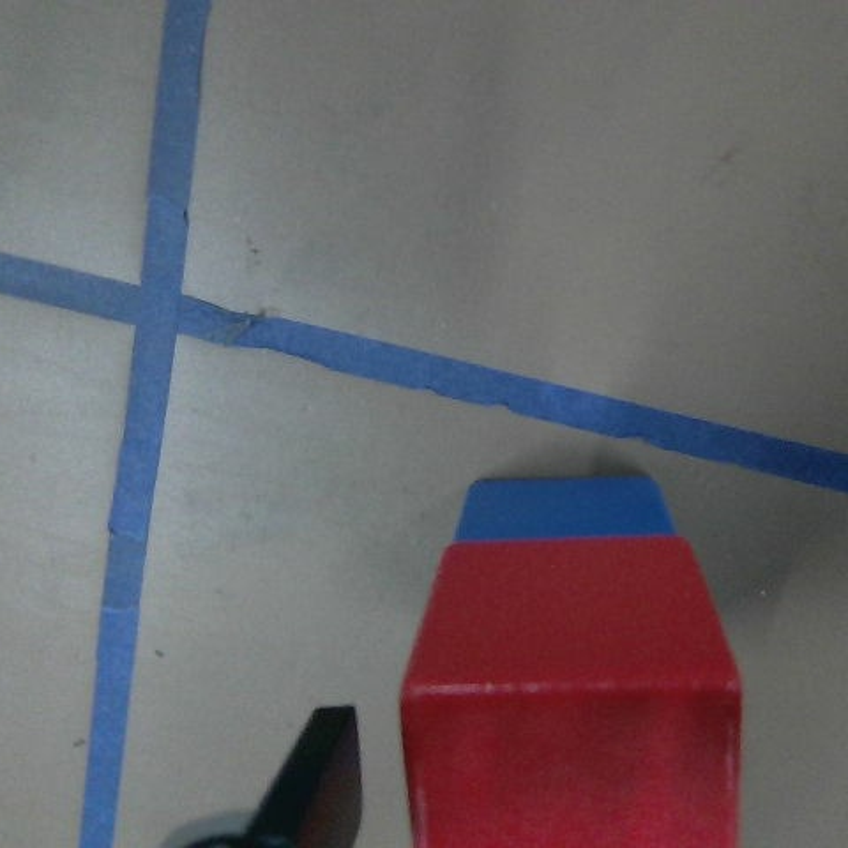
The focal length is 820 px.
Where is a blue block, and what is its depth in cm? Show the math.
Pixel: (566, 507)
Endpoints: (462, 510), (665, 504)
Size in pixels = sqrt((665 - 462)^2 + (510 - 504)^2) = 203 px
Real size: about 4.8 cm
Distance = focal length * real size / size in pixels = 820 * 4.8 / 203 = 19.4 cm
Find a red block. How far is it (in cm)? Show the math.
Pixel: (573, 688)
Endpoints: (408, 662), (734, 662)
Size in pixels = 734 - 408 = 326 px
Real size: about 4.9 cm
Distance = focal length * real size / size in pixels = 820 * 4.9 / 326 = 12.3 cm
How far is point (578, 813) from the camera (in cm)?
12.3
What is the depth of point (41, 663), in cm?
22.9
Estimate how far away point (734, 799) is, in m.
0.122
